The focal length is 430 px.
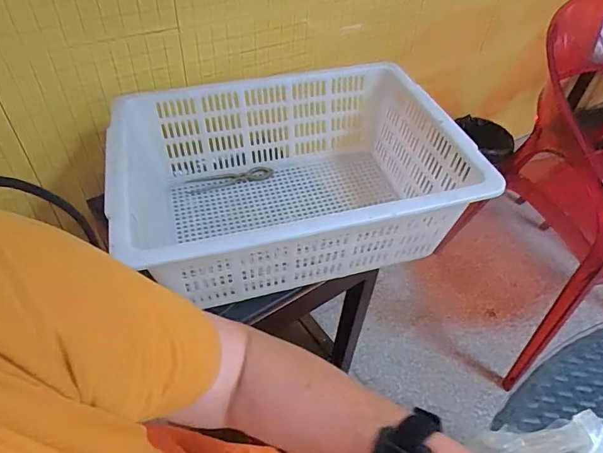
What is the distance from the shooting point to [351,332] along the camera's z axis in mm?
919

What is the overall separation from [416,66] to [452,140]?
0.785m

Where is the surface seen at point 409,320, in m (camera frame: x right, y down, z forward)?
(0.335, 0.292, 1.332)

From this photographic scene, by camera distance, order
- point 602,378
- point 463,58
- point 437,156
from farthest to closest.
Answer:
1. point 463,58
2. point 437,156
3. point 602,378

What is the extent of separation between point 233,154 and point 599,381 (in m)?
0.713

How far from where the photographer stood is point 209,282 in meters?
0.615

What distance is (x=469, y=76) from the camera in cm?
154.8

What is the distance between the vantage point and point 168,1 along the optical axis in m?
0.821

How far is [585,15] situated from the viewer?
1017 mm

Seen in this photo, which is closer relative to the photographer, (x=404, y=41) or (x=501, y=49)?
(x=404, y=41)

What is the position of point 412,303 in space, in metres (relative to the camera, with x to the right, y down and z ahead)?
(0.353, 0.246, 1.372)

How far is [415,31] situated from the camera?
1276 millimetres

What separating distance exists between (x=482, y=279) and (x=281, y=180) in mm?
862

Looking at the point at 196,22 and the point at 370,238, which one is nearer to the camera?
the point at 370,238

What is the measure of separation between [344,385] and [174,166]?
0.687 metres

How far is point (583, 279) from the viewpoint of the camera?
87.3 centimetres

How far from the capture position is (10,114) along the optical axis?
2.608 feet

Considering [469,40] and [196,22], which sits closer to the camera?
[196,22]

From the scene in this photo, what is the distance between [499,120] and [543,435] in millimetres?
1680

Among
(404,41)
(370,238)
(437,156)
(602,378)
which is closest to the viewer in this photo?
(602,378)

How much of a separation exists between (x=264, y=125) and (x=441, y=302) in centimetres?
83.8

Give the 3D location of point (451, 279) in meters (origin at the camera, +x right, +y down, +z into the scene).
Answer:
(0.496, 0.176, 1.423)

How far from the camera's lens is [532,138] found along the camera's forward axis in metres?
1.022
